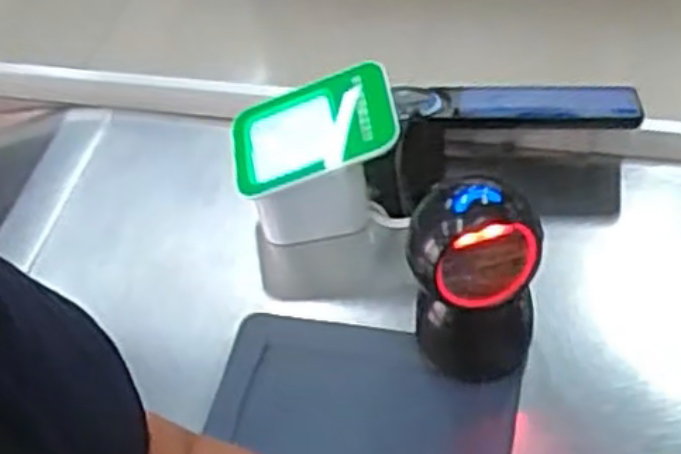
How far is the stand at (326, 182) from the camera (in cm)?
78.9
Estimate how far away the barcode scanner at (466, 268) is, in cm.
67.5
